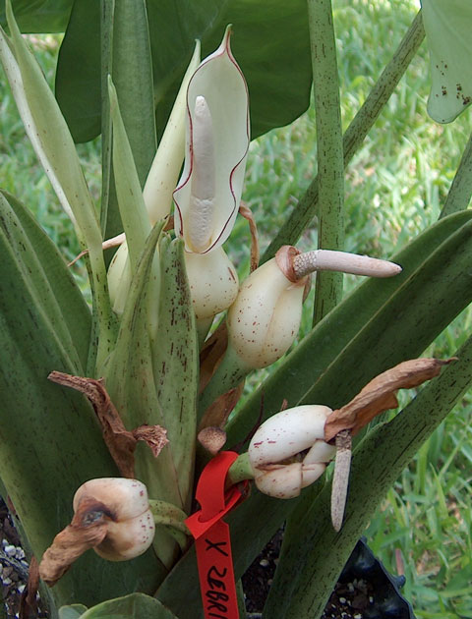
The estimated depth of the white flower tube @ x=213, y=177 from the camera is 59.7 cm.
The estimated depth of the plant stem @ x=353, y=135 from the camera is 85.2 cm.
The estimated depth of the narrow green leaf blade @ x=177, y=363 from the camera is 64.8 cm.
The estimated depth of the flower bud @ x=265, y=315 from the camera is 64.4 cm.
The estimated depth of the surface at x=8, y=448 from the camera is 62.1 cm.
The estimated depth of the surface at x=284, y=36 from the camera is 88.4 cm.
